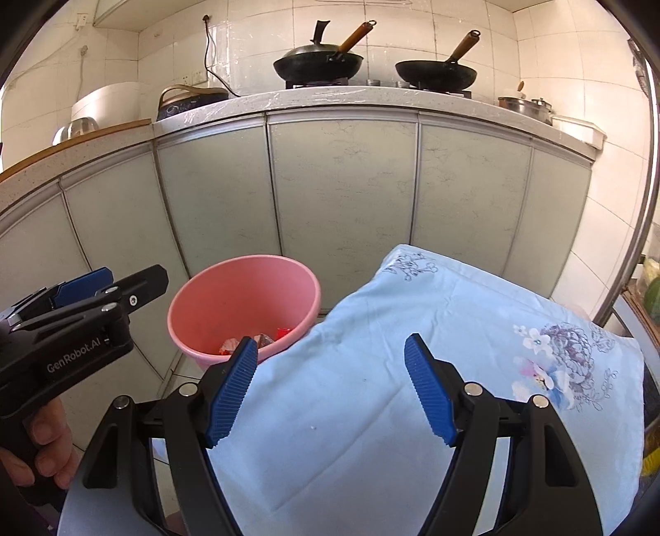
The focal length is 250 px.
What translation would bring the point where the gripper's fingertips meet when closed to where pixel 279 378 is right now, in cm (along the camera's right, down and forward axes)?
(-5.3, 7.1, 10.8)

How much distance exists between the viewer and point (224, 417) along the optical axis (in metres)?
0.071

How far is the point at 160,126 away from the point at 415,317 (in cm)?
81.8

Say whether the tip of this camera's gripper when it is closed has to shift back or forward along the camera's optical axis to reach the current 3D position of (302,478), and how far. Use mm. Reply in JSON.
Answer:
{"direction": "forward", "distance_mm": 27}

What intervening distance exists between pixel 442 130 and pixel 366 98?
219 mm

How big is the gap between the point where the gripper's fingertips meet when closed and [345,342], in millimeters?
157

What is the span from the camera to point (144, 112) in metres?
0.644

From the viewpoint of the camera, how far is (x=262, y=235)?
0.756m

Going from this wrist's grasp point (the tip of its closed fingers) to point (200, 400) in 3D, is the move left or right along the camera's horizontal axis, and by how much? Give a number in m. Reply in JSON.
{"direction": "left", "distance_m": 0.044}

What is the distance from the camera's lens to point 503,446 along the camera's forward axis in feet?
0.503

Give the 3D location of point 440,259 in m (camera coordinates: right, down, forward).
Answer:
(0.177, -0.020, 0.384)

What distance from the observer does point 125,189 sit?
0.494 m

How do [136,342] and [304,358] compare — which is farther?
[136,342]

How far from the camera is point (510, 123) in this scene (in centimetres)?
49.6

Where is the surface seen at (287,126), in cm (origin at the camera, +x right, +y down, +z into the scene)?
(-11.3, -37.5, 57.4)

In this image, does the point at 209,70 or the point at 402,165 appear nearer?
the point at 402,165

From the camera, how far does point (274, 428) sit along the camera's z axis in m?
0.194

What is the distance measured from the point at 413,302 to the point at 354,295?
80mm

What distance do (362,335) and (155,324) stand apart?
691 mm

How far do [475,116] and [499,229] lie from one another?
0.381 meters

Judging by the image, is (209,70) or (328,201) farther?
(209,70)

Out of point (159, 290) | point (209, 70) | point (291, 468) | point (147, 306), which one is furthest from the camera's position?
point (209, 70)

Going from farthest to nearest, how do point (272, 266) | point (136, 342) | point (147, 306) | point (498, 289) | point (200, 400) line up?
point (147, 306) > point (136, 342) > point (272, 266) > point (498, 289) > point (200, 400)

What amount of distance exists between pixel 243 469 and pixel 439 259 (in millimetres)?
382

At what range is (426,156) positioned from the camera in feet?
1.970

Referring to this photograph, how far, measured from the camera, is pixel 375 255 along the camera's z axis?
2.573ft

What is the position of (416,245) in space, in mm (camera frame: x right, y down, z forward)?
(267, -81, 757)
